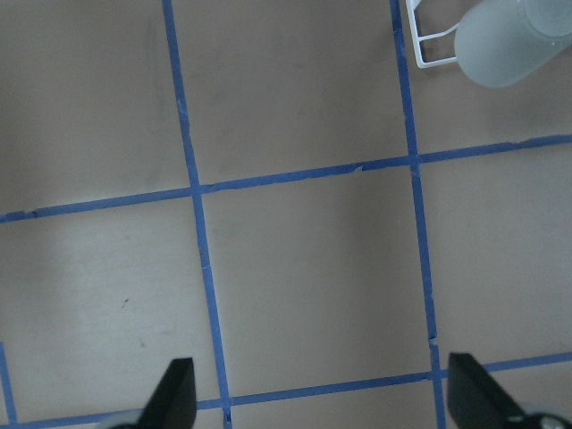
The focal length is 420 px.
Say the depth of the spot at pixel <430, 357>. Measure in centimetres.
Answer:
~46.4 cm
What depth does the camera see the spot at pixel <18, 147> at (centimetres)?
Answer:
~45.4 cm
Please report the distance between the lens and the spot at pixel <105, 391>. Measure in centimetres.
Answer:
~47.1 cm
